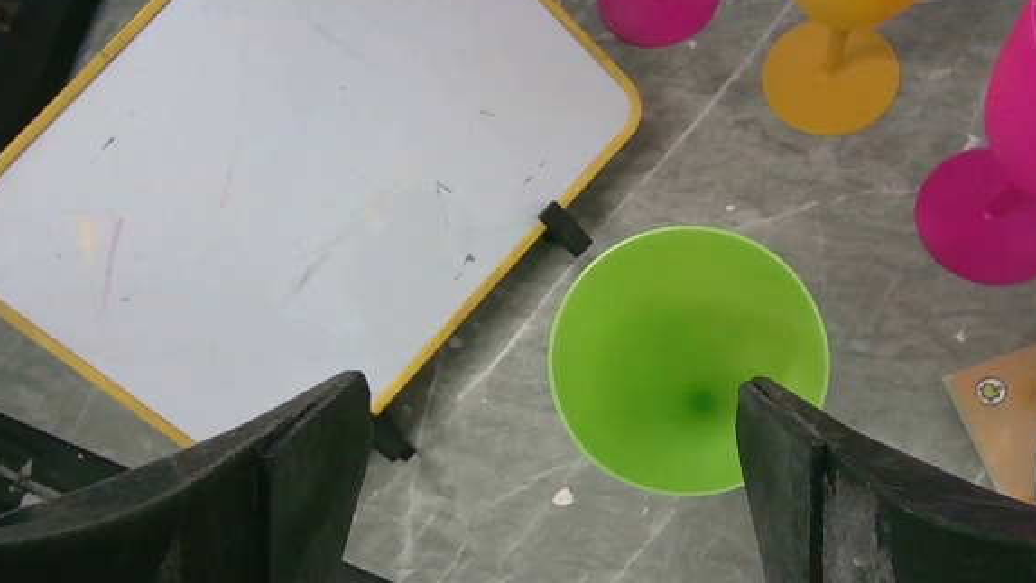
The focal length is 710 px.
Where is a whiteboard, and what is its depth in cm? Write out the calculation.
Location: (323, 141)
Edge pixels: (138, 18), (454, 328)
Apparent size = sqrt((454 - 138)^2 + (328 - 18)^2) = 443 px
True size: about 20.9 cm
Distance = focal length * true size / apparent size = 710 * 20.9 / 443 = 33.5 cm
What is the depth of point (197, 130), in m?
0.341
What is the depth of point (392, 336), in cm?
37.4
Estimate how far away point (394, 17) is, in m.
0.355
